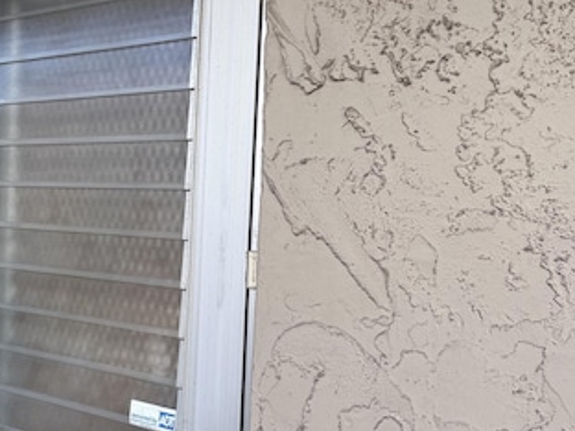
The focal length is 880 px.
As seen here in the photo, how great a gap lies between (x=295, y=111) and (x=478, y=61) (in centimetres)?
34

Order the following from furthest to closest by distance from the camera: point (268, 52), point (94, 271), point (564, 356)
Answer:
point (94, 271) > point (268, 52) > point (564, 356)

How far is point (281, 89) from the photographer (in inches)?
65.0

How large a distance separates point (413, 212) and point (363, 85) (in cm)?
24

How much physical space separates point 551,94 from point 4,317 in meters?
1.50

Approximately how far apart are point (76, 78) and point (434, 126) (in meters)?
1.02

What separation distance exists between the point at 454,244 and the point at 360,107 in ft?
0.95

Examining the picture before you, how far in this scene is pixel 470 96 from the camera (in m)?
1.45

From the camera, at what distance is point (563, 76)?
1.38 m

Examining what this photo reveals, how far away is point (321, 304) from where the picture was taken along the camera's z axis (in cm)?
158

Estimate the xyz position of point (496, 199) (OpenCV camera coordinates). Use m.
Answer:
(0.32, -0.02, 1.42)

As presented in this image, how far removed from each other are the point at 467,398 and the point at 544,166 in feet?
1.25

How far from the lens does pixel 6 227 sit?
2.25 meters

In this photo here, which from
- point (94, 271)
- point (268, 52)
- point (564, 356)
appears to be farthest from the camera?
point (94, 271)

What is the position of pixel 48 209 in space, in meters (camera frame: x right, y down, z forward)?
(-0.60, -0.02, 2.18)

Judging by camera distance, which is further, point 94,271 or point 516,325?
point 94,271

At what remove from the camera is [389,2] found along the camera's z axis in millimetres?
1540

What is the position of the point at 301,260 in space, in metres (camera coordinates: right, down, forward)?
(0.02, 0.08, 1.61)

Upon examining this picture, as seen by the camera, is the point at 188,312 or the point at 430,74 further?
the point at 188,312

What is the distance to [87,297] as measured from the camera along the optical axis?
2.10 metres

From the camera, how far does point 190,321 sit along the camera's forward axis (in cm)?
187

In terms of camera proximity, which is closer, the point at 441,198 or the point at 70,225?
the point at 441,198

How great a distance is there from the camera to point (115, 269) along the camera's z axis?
2.04 meters
